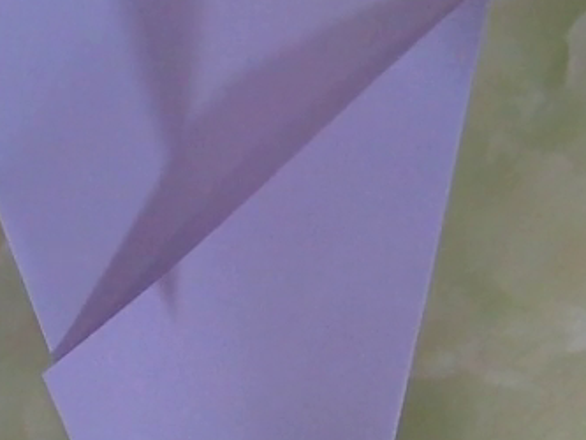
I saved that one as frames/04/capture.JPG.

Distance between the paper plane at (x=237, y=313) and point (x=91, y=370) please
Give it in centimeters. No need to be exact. Roughly 3 cm.
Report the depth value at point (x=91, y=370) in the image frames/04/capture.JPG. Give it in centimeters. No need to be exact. Roughly 13 cm.
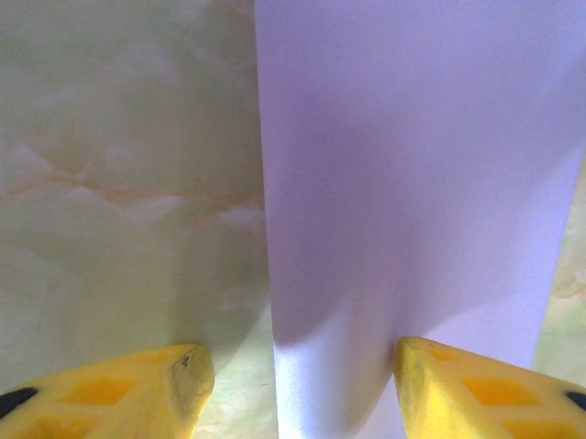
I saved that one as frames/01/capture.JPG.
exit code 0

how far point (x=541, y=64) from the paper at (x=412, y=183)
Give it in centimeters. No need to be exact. Roughly 4 cm.
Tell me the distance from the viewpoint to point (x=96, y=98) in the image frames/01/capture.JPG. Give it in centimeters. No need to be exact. Roughly 7 cm.
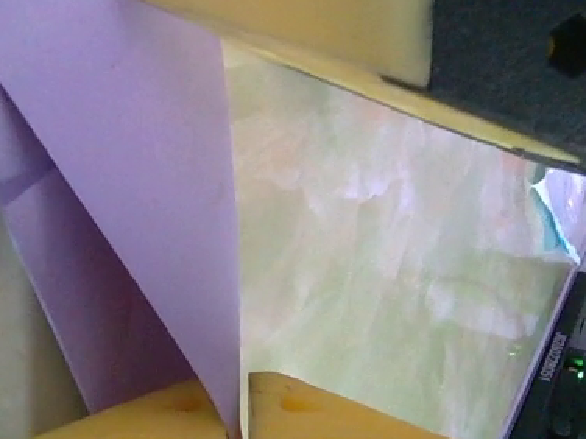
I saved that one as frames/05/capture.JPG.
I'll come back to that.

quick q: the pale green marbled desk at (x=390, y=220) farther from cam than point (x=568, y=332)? No.
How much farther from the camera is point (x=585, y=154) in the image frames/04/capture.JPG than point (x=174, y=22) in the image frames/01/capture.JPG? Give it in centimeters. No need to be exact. 6 cm.
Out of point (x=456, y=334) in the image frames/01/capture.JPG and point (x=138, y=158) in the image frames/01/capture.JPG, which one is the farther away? Point (x=456, y=334) in the image frames/01/capture.JPG.
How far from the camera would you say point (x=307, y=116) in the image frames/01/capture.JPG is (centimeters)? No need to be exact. Roughly 7 cm.
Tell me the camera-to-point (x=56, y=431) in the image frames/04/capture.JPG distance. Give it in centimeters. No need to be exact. Roughly 13 cm.
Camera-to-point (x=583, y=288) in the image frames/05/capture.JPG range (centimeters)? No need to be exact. Roughly 42 cm.
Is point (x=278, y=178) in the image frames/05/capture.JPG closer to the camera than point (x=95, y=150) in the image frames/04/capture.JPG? Yes.
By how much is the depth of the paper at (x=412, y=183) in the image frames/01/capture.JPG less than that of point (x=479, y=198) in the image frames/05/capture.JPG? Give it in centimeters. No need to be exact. 13 cm.
